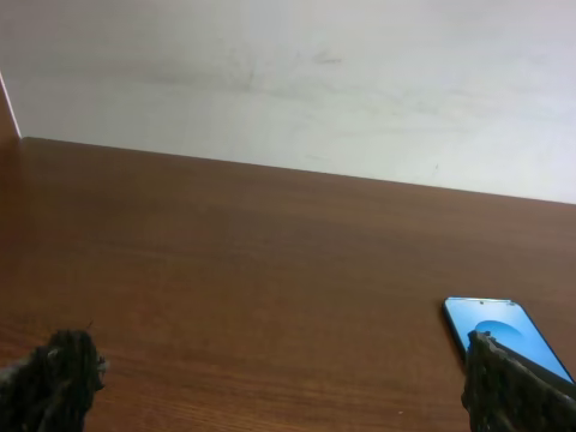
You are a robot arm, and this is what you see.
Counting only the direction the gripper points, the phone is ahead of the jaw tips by 20.7 centimetres.
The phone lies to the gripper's right.
